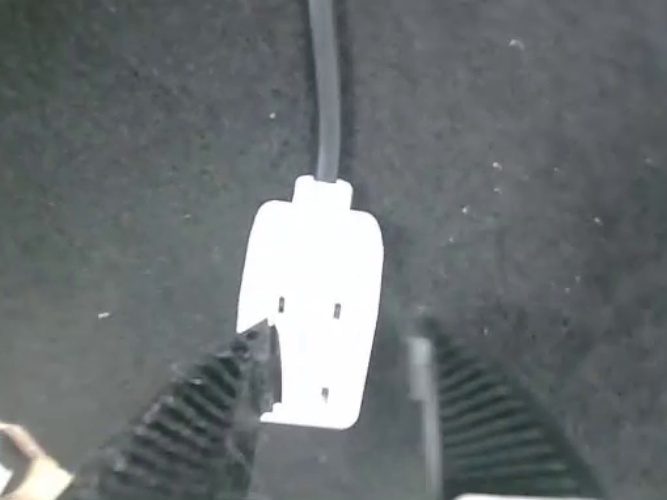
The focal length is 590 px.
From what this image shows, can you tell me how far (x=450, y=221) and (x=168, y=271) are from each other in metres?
0.07

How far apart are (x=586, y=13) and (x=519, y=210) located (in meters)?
0.04

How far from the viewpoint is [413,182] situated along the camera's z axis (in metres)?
0.13

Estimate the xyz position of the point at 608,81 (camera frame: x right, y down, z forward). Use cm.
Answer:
(5.7, -3.5, 12.4)

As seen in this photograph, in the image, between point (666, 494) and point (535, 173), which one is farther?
point (666, 494)

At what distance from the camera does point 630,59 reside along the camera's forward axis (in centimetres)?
12.3

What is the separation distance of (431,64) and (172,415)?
8.4 centimetres

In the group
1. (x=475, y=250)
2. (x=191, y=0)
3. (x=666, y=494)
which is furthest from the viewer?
(x=666, y=494)

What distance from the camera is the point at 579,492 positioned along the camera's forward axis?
84mm

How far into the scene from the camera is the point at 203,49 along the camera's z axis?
0.12 meters

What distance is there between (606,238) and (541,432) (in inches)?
2.46

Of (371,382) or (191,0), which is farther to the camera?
(371,382)

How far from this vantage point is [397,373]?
0.16 meters

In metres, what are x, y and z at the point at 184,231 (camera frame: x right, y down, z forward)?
(-0.035, -0.004, 0.138)

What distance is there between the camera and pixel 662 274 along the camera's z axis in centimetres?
14.4

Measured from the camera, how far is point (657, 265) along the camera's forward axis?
14.3cm

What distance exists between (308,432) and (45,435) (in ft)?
0.23

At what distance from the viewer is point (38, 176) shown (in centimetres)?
13.2

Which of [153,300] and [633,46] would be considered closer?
[633,46]

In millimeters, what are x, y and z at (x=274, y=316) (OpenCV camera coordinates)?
(-13, 15, 135)

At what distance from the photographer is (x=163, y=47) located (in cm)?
12.1

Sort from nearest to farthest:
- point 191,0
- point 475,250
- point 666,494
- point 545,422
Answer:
1. point 545,422
2. point 191,0
3. point 475,250
4. point 666,494

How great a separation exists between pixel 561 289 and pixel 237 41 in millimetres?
94
